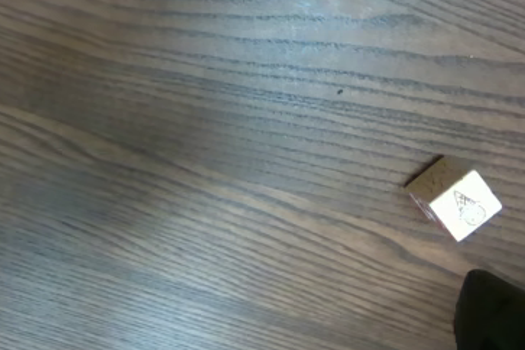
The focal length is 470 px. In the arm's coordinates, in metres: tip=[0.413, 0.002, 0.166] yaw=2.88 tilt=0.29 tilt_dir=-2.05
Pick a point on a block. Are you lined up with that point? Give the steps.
Block: pixel (453, 195)
Where the gripper would land: (181, 136)
Error right in the image ≈ 0.143 m
Error up in the image ≈ -0.027 m
Image right, in the arm's axes = (cos(yaw), sin(yaw)) = (cos(2.88), sin(2.88)) = (-0.966, 0.259)
Image up, in the arm's axes = (-sin(yaw), cos(yaw)) = (-0.259, -0.966)
Move = error right × image right + error up × image up = 0.143 × (-0.966, 0.259) + (-0.027) × (-0.259, -0.966) = (-0.131, 0.063) m
Target = tip + move = (0.413, 0.002) + (-0.131, 0.063) = (0.282, 0.065) m
Distance to move = √((-0.131)² + 0.063²) = 0.145 m
Lined up (within 0.02 m)? 0.145 ≥ 0.02, so no
